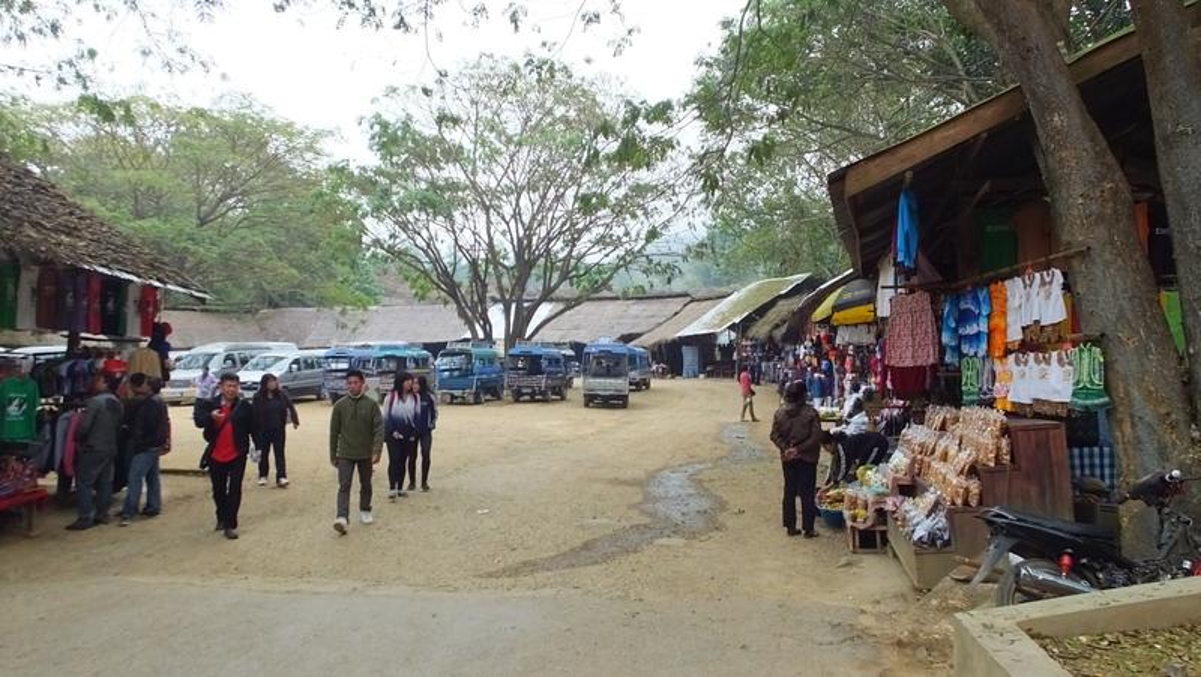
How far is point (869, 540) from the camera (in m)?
6.945
